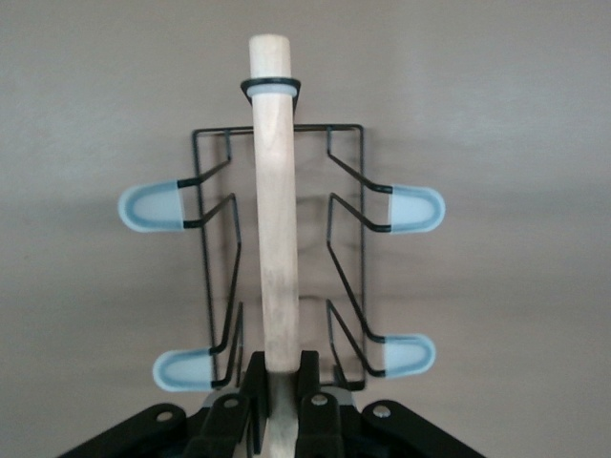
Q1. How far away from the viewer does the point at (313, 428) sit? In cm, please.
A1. 10.0 cm

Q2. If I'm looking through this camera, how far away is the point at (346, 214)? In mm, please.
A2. 306 mm

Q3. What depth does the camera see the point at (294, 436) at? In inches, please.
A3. 5.5 in

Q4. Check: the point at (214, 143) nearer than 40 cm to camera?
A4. yes

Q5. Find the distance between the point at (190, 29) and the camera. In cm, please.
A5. 28.0 cm

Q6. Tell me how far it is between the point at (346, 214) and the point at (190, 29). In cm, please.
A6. 18.7 cm

